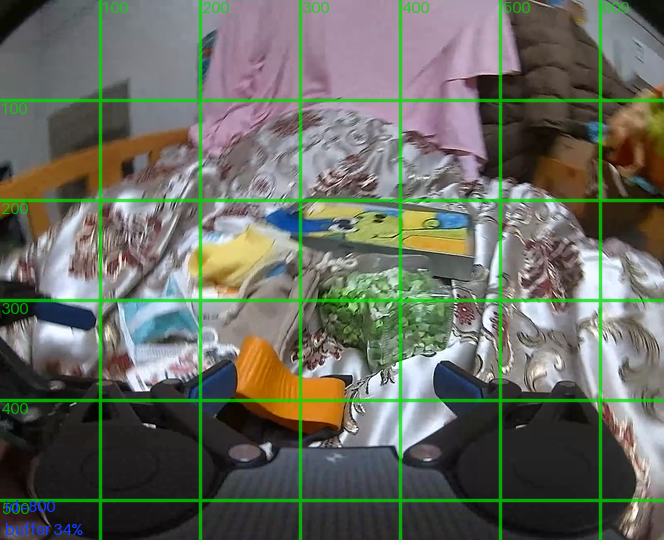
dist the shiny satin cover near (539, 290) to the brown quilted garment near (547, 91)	578 millimetres
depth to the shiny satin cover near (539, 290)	354 millimetres
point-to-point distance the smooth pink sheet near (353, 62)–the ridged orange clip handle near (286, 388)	1210 millimetres
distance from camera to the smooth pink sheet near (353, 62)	958 millimetres
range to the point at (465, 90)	722 millimetres
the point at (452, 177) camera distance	749 millimetres
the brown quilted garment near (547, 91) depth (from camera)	511 millimetres
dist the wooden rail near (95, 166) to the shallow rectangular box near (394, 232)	720 millimetres
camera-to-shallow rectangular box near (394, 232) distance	568 millimetres
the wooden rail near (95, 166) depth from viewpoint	534 millimetres
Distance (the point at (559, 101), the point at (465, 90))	308 millimetres
